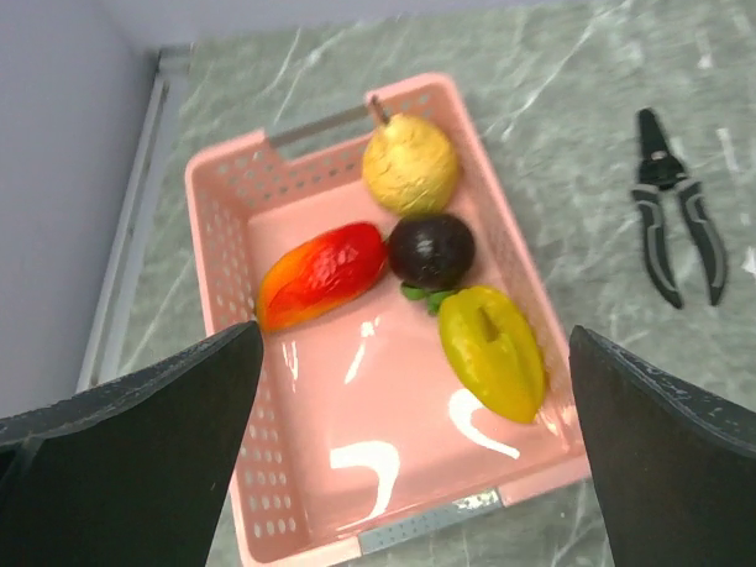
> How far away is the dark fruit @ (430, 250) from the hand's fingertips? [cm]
Straight-line range from the fingertips to the dark fruit @ (430, 250): 22.4 cm.
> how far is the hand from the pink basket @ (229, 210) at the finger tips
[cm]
The distance separating the pink basket @ (229, 210) from the fingertips is 32.8 cm.
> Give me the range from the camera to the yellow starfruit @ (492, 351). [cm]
The z-distance from the camera to the yellow starfruit @ (492, 351) is 34.4 cm.
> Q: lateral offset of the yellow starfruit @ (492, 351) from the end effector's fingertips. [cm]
Relative to the jaws, the side-to-side position of the yellow starfruit @ (492, 351) is 4.1 cm right.
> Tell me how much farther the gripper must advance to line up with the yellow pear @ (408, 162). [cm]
The forward offset of the yellow pear @ (408, 162) from the gripper's fingertips along the gripper's axis is 22.0 cm.
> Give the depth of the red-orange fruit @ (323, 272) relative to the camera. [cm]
The estimated depth of the red-orange fruit @ (323, 272) from the camera is 38.3 cm.
